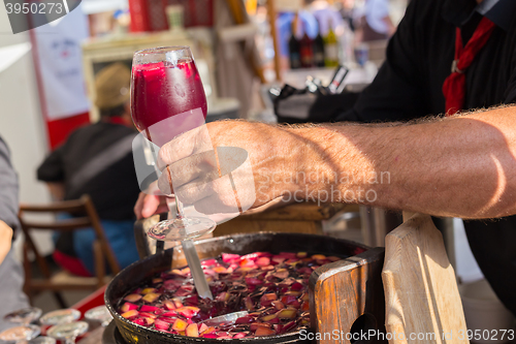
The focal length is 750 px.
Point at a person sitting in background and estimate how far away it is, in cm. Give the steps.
Position in the image: (99, 175)
Edges: (87, 274), (111, 65)
Size in pixels = √((111 - 87)² + (274 - 65)²) = 210 px
True size ≈ 80.4 cm
Depth = focal length · true size / size in pixels = 750 · 80.4 / 210 = 287.1 cm
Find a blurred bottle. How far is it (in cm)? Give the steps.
Position in the image: (294, 48)
Edges: (295, 14), (295, 68)
Size in pixels = 68 - 14 = 54 px
True size ≈ 30.3 cm
Depth = focal length · true size / size in pixels = 750 · 30.3 / 54 = 420.8 cm
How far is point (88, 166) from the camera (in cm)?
284.6
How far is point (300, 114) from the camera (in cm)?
195.4
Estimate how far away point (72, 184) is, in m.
2.876
